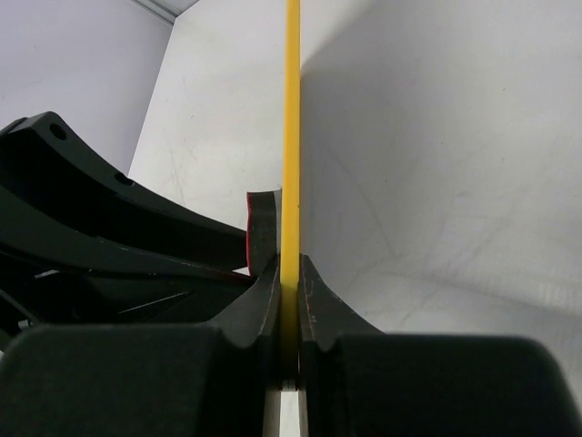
Operator: which of pixel 392,93 and pixel 324,35 does the camera see from farther away
Use a full sentence.
Robot: Of the two, pixel 392,93 and pixel 324,35, the farther is pixel 324,35.
Operator: 15 in: is pixel 257,247 farther than that from the camera? Write 1 for yes and 0 for no.
Robot: 0
Operator: camera distance: pixel 177,92 less than pixel 368,308? Write 1 for yes and 0 for no.
Robot: 0
Operator: Distance of pixel 324,35 relative to pixel 336,299? Tell me briefly.
Robot: Straight-line distance, pixel 336,299 to pixel 324,35: 13.8 in.
Operator: How far back from the lens is pixel 336,299? Use a full sentence.
Robot: From the lens, pixel 336,299 is about 3.8 in away.
Operator: What's the camera's distance to pixel 218,25? Use a full sentence.
Robot: Relative to the camera, pixel 218,25 sits at a depth of 23.3 in.
Operator: Any idea how far pixel 218,25 is from pixel 368,308? Use a full sentence.
Robot: Taking depth into account, pixel 218,25 and pixel 368,308 are 21.5 in apart.
Operator: Could you work out the distance between pixel 257,247 and pixel 392,93? Use a full sentence.
Robot: The Euclidean distance from pixel 257,247 to pixel 392,93 measures 7.7 in.
